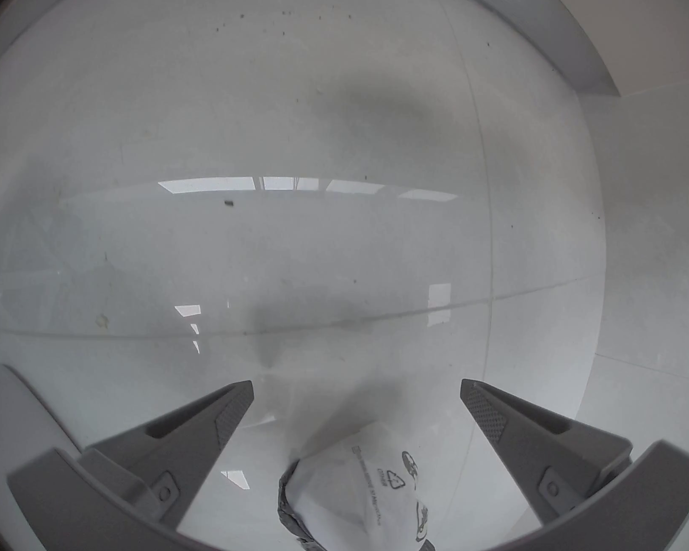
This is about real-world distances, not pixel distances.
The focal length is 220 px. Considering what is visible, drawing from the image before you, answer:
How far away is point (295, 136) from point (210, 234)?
2.76 inches

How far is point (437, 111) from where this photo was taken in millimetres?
137

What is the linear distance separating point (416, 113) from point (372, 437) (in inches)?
9.15

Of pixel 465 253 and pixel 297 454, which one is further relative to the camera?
pixel 465 253

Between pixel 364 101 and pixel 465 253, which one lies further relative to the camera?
pixel 465 253

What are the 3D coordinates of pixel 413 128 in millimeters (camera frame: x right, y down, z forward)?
(48, -102, 132)

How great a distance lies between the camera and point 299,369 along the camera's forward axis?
11.8 centimetres

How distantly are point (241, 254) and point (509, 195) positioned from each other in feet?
0.734

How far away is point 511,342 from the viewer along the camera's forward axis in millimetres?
179

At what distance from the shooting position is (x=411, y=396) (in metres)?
0.143

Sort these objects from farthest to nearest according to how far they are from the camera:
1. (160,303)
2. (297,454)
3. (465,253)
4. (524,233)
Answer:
(524,233)
(465,253)
(297,454)
(160,303)

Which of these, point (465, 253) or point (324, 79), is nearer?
point (324, 79)

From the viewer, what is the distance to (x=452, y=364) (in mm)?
154

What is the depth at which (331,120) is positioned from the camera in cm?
11.5

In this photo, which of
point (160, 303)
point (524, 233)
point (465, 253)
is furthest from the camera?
point (524, 233)

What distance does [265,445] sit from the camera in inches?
4.46

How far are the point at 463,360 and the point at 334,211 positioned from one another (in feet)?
0.492

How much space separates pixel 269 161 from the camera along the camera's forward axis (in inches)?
4.19

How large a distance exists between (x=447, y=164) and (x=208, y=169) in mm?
156

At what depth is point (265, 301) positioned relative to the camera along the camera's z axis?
111 mm

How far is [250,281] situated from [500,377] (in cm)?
23.7

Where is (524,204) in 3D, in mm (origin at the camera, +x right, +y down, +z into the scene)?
(181, -72, 175)

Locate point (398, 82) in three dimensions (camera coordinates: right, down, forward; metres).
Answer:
(0.038, -0.141, 0.126)
